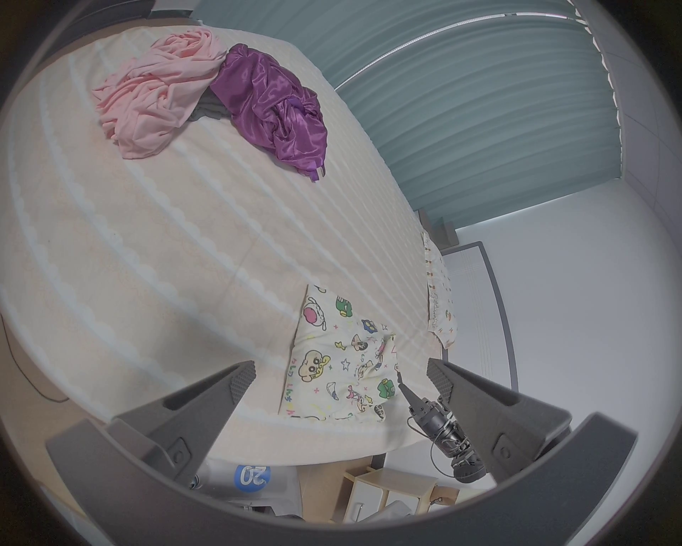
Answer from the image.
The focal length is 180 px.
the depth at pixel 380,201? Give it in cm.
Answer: That's 76.0 cm.
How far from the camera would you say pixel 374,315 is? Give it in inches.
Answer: Roughly 18.9 in from the viewpoint.
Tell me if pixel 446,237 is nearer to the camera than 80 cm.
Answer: No
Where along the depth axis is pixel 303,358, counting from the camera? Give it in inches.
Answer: Around 9.8 in.
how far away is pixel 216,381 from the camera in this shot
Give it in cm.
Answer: About 6.1 cm from the camera.
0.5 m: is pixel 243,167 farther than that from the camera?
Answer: No
